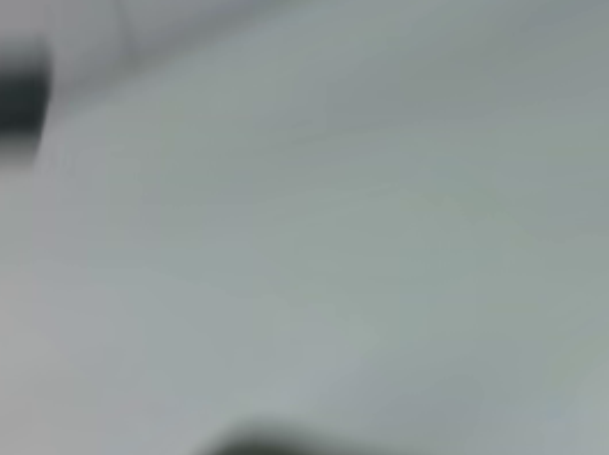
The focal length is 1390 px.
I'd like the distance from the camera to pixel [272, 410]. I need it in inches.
18.0 in
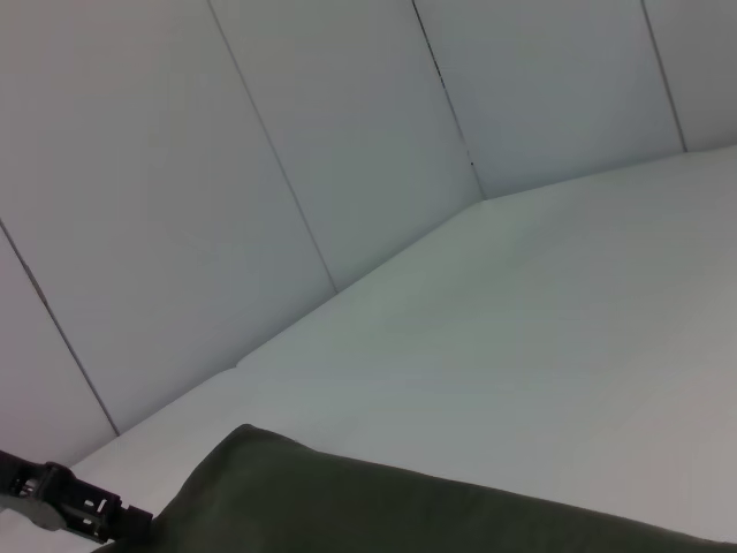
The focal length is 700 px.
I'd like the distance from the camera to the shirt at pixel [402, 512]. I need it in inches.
17.4 in
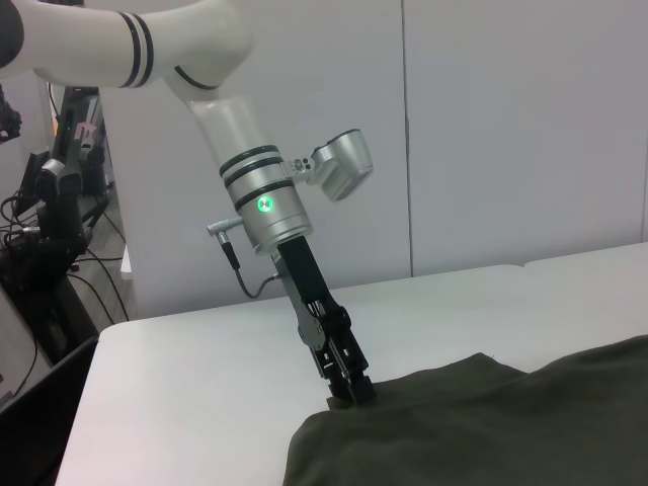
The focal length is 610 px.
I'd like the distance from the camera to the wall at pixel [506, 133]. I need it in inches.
35.4 in
